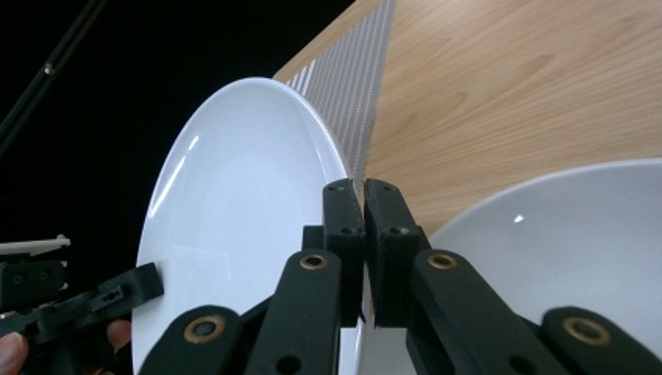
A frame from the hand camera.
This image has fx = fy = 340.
How far is point (459,146) from where the picture was taken?
Answer:
205 mm
What's the z-distance of point (392,49) from the camera?
Answer:
319 mm
In this photo, does point (161,121) lie less than 490 mm from the point the shot was taken from? Answer yes or no.
Answer:
No
farther from camera: point (353,88) or point (291,263)?
Answer:
Point (353,88)
Measure the straight-line distance from point (614,60) to point (459,146).
Answer:
80 mm
Depth-wise, which is further back, point (178,264) or point (614,60)?
Answer:
Point (178,264)
Could you tell me how far apart point (161,121) and point (392,49) really are?
Answer:
1061 mm
